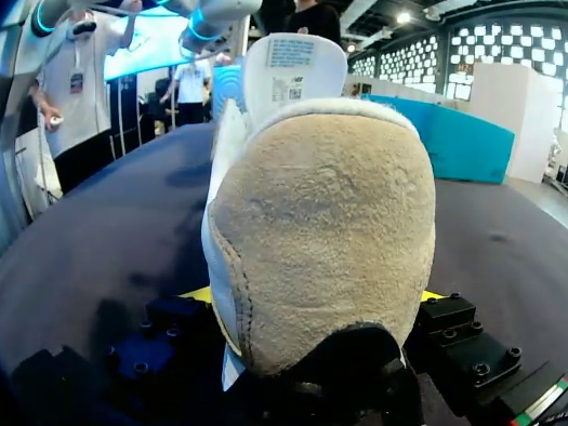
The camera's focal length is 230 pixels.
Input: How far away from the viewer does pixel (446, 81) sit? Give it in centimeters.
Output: 451.6 cm.
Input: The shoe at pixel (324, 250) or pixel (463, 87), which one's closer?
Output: The shoe at pixel (324, 250).
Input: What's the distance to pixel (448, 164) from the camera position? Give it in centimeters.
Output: 34.6 cm.
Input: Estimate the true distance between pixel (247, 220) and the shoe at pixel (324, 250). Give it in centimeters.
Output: 2.1 cm.
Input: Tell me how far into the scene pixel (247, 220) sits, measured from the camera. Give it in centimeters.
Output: 5.8 cm.
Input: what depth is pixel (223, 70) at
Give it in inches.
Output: 102.5 in.
